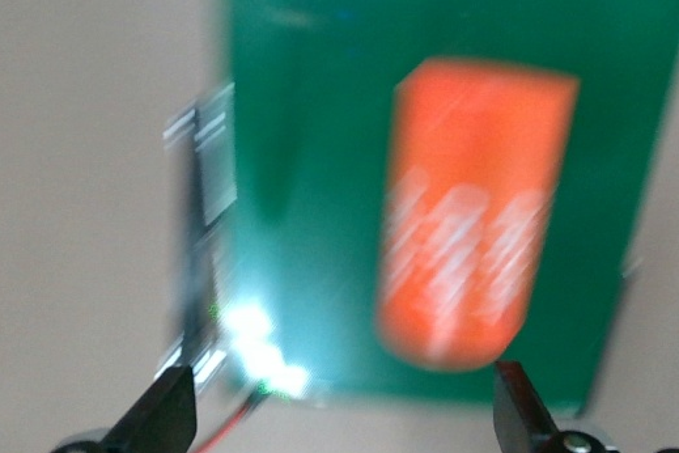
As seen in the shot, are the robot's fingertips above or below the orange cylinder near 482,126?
Below
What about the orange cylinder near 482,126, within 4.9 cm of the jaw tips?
No
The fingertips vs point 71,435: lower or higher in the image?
Higher
